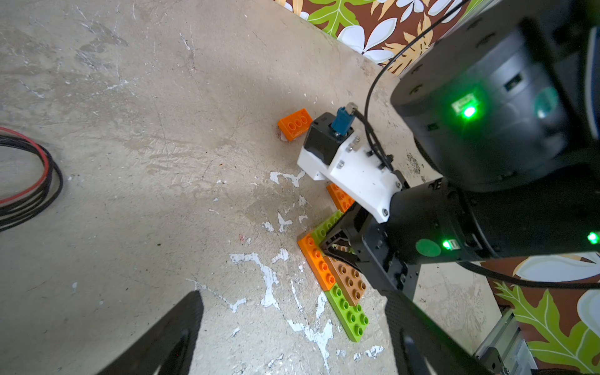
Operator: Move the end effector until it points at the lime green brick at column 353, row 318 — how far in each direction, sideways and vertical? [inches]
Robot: right: 2.7 inches and down: 6.4 inches
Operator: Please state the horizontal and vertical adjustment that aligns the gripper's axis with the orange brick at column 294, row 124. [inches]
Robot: left: 0.1 inches and up: 0.8 inches
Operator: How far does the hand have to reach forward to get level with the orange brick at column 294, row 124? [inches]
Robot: 10.2 inches
